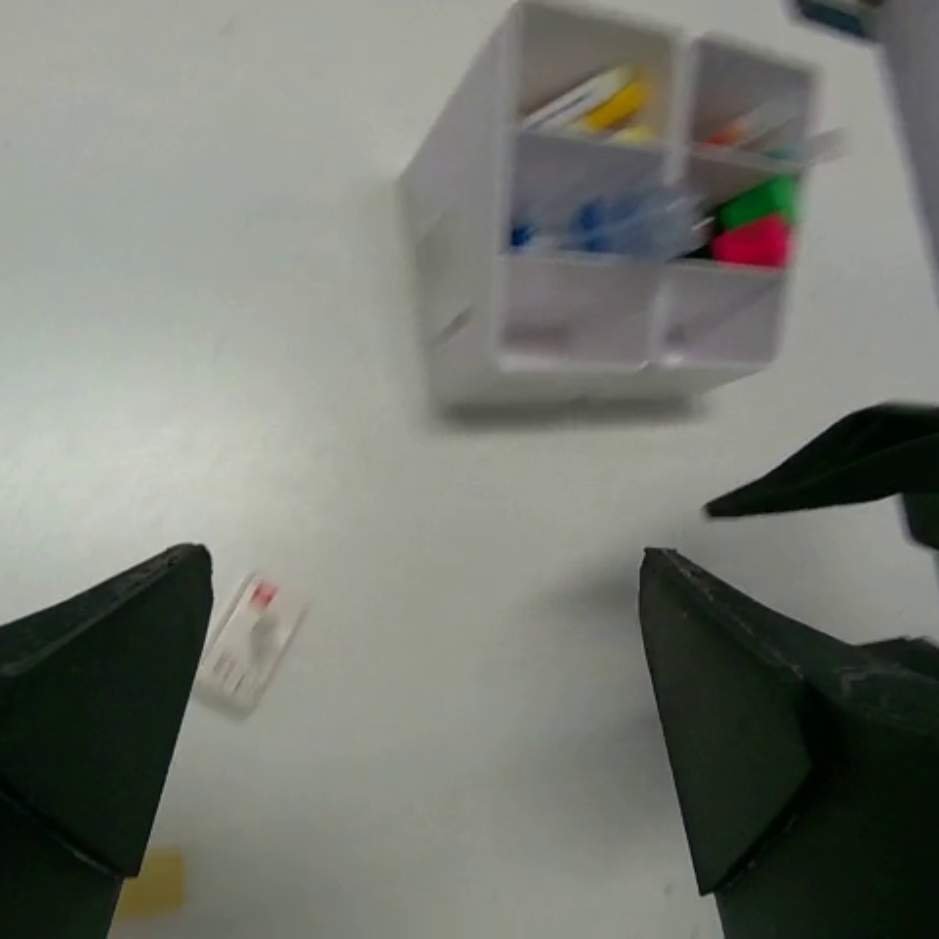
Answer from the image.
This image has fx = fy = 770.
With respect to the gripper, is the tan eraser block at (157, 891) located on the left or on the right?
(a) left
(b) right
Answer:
(a) left
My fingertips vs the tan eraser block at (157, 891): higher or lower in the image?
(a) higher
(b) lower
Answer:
(a) higher
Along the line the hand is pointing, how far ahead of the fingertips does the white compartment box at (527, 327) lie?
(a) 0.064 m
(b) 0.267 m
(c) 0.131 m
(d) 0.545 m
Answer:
(b) 0.267 m
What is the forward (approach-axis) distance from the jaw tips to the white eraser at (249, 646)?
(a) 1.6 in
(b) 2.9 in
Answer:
(b) 2.9 in
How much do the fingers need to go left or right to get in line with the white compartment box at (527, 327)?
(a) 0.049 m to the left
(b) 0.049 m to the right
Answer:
(b) 0.049 m to the right
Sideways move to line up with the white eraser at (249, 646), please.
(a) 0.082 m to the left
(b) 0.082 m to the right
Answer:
(a) 0.082 m to the left
